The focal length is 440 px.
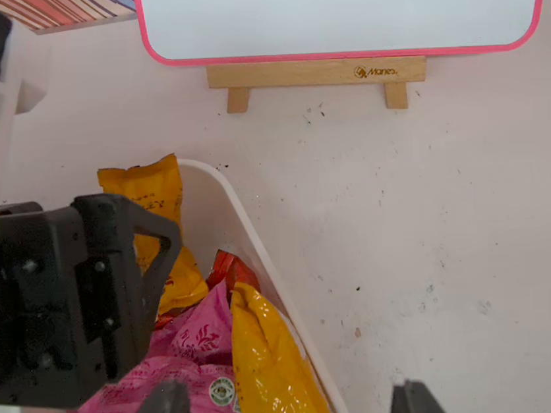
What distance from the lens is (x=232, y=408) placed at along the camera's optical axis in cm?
25.8

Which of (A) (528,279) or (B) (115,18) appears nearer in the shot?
(A) (528,279)

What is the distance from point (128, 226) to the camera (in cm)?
19.9

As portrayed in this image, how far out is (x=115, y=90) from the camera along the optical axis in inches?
18.54

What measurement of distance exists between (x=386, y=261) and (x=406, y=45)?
182 millimetres

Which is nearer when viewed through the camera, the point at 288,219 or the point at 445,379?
the point at 445,379

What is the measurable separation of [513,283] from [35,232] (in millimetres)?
323

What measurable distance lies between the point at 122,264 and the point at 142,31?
0.273m

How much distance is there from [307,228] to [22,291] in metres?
0.237

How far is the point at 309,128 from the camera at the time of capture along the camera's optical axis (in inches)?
16.71

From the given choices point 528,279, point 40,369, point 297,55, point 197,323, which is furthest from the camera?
point 297,55

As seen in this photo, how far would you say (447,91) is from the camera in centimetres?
43.3

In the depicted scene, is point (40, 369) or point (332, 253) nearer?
point (40, 369)

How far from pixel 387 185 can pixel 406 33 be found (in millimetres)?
129

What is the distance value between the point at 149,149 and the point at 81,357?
28.3 cm

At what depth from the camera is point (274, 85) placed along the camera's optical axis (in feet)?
1.281

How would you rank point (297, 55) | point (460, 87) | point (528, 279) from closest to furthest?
point (528, 279)
point (297, 55)
point (460, 87)

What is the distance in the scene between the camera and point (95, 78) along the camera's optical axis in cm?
48.2

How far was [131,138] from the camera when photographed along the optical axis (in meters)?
0.437

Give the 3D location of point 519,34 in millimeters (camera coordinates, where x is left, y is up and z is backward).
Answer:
(-220, 144, -372)

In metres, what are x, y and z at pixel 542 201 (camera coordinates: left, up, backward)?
(-0.229, 0.005, -0.368)

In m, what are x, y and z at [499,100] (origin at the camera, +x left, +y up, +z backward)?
(-0.224, 0.099, -0.421)

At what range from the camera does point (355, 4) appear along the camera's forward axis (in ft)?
1.218
